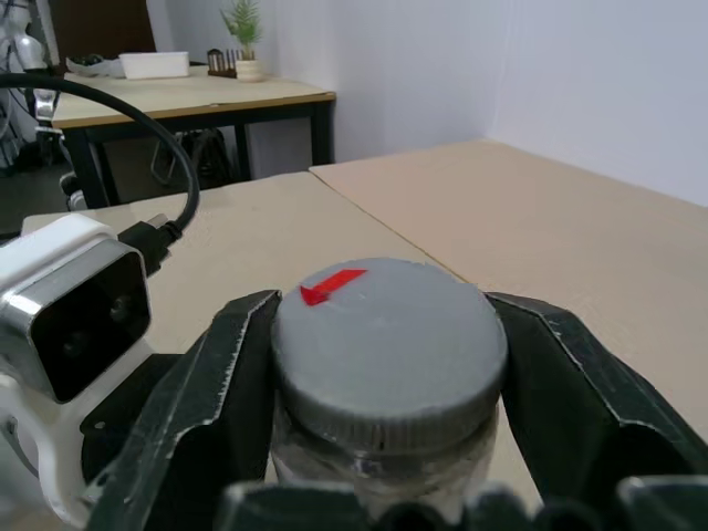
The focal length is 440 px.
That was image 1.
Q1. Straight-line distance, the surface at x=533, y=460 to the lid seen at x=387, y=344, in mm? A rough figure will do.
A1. 33 mm

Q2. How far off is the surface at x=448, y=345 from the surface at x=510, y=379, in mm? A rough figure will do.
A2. 16 mm

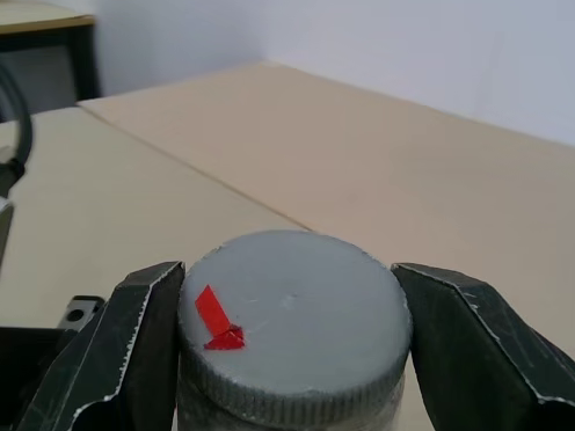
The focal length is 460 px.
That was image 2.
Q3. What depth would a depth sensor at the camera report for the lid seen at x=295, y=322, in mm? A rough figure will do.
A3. 83 mm

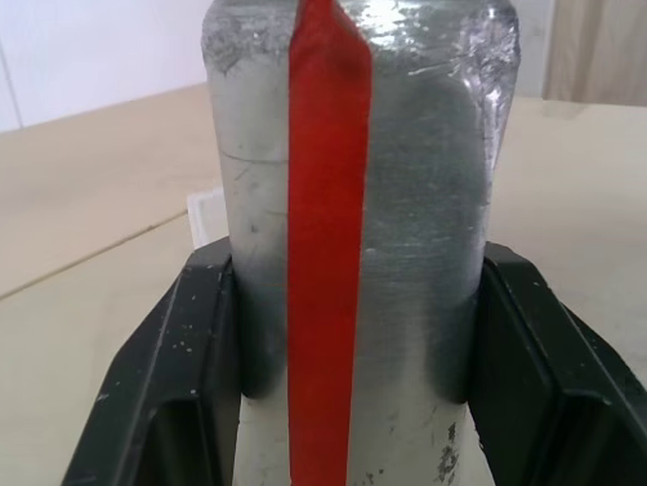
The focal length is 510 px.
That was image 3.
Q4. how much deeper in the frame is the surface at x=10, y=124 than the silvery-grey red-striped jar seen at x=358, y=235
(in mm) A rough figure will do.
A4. 586 mm

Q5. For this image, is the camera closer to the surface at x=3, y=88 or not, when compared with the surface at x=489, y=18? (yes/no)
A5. No

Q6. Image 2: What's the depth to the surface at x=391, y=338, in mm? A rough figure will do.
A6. 83 mm

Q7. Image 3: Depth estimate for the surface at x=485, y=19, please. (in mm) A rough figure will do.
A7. 62 mm

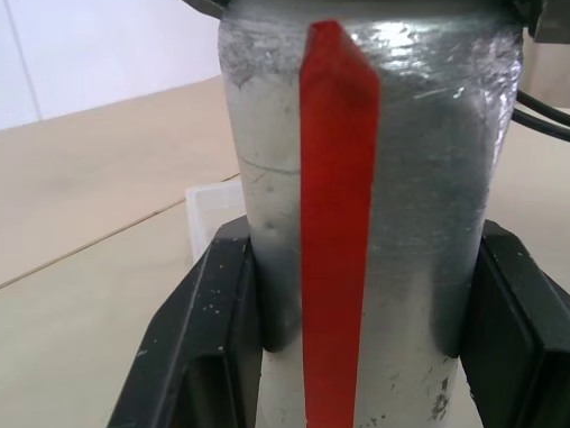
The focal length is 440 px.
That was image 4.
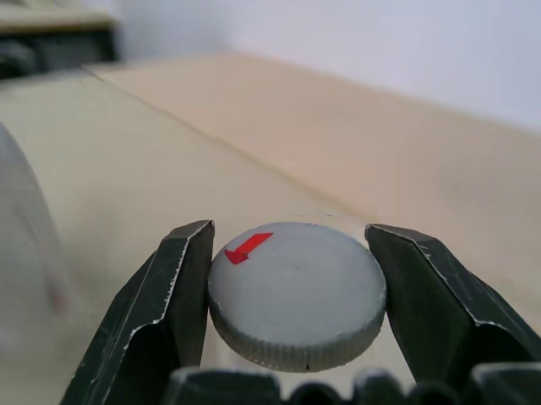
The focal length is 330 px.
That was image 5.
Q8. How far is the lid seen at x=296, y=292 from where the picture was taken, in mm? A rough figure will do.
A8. 80 mm

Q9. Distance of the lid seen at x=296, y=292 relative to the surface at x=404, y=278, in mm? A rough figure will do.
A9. 26 mm

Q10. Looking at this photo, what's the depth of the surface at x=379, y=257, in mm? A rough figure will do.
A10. 93 mm

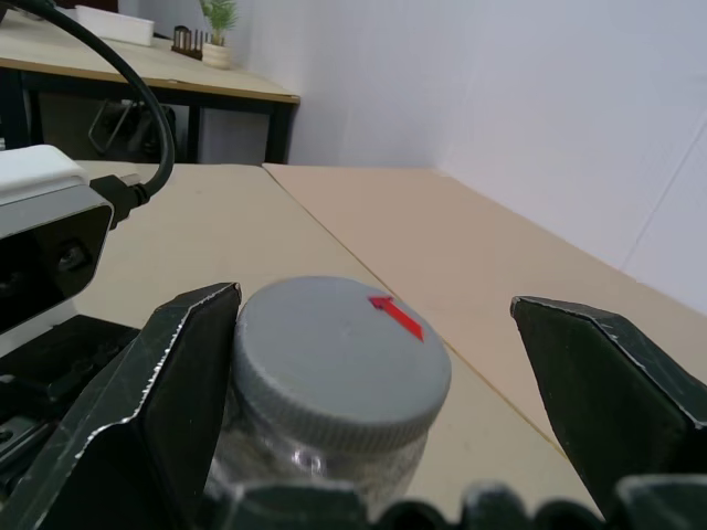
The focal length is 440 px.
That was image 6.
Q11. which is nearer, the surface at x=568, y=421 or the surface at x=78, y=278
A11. The surface at x=568, y=421

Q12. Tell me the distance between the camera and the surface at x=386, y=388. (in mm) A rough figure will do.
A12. 82 mm

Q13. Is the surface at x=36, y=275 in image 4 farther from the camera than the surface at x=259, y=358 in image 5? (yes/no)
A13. Yes

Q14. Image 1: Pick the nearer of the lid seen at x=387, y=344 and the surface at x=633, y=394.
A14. The surface at x=633, y=394

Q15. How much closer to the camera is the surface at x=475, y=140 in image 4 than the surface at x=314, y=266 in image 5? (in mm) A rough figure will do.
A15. 28 mm

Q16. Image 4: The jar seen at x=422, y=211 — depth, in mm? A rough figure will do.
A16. 61 mm

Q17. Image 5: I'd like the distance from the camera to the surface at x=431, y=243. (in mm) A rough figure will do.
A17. 75 mm

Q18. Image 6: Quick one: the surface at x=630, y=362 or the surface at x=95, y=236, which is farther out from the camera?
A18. The surface at x=95, y=236

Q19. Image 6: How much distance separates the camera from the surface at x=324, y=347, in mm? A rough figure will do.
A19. 83 mm

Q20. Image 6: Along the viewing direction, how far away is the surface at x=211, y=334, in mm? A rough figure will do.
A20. 80 mm

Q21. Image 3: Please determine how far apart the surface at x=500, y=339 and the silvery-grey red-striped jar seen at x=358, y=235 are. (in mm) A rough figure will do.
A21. 27 mm

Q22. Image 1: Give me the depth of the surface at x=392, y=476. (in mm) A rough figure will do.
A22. 74 mm

